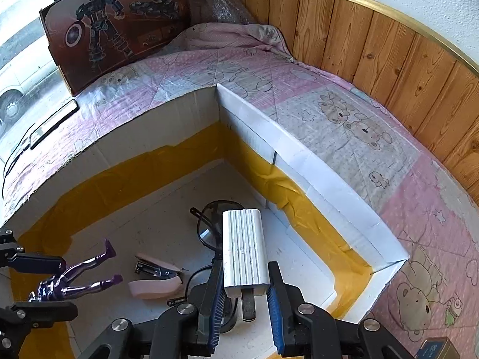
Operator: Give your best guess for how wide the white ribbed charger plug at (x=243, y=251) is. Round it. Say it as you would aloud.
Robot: two centimetres
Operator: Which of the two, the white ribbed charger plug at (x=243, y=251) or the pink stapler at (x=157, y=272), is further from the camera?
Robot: the pink stapler
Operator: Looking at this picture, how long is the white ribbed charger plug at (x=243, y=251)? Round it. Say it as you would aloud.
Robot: six centimetres
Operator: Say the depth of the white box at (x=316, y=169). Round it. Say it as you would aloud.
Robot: fifteen centimetres
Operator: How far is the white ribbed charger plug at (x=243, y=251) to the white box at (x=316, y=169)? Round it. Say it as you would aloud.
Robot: eight centimetres
